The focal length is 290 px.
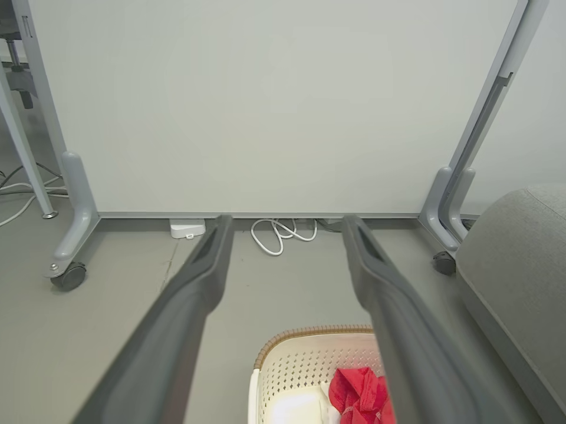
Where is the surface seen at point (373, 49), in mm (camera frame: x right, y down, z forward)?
(191, -343, 582)

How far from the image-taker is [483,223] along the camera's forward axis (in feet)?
1.856

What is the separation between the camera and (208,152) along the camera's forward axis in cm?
67.9

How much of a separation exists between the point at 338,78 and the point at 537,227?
46.9cm

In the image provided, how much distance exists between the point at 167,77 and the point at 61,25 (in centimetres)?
19.4

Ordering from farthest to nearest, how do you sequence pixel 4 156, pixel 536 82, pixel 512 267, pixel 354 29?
pixel 4 156
pixel 536 82
pixel 354 29
pixel 512 267

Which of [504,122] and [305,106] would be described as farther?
[504,122]

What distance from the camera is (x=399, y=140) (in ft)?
2.336

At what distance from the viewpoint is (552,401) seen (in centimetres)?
40.0

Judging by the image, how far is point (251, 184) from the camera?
741mm

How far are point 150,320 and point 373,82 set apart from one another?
2.227 ft

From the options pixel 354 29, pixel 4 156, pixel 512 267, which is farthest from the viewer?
pixel 4 156

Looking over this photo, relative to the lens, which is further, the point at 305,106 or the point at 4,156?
the point at 4,156

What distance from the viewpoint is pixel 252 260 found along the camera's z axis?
752 millimetres

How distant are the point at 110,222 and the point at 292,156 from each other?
549 mm

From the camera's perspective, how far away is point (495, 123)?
0.709 m

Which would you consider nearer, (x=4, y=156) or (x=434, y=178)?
(x=434, y=178)

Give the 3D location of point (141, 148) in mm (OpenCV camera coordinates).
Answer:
(-320, -144, 656)

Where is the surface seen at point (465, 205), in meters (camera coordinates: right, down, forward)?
(0.576, -0.021, 0.870)

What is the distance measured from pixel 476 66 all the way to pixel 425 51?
0.460 feet

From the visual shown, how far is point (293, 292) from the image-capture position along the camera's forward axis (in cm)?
68.0

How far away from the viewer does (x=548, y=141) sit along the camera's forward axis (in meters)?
0.752

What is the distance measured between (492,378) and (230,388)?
1.652 ft
